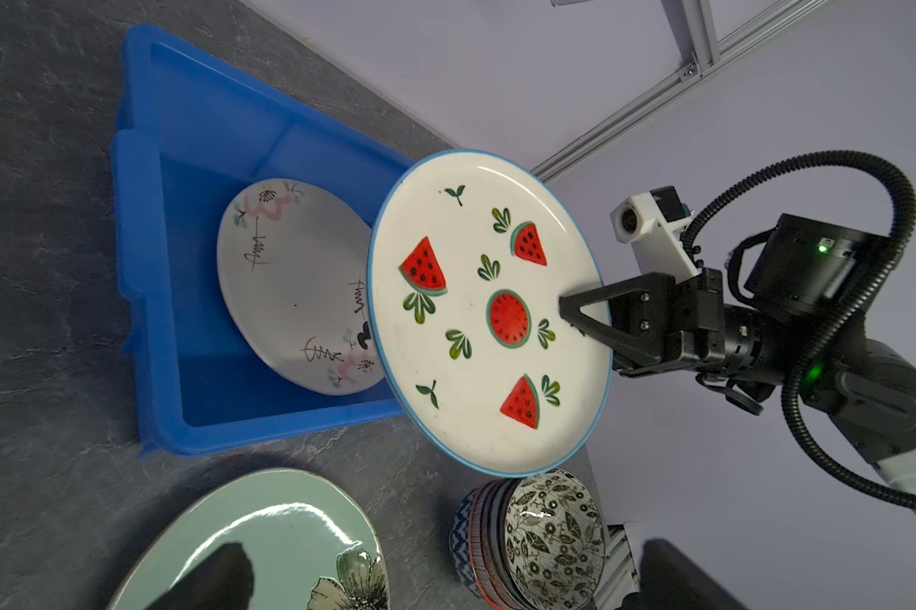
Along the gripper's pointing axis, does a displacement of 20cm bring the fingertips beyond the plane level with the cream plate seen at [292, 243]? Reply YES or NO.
NO
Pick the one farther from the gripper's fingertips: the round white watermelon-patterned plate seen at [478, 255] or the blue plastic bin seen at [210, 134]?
the blue plastic bin
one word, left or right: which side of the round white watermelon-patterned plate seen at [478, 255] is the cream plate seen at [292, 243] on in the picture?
left
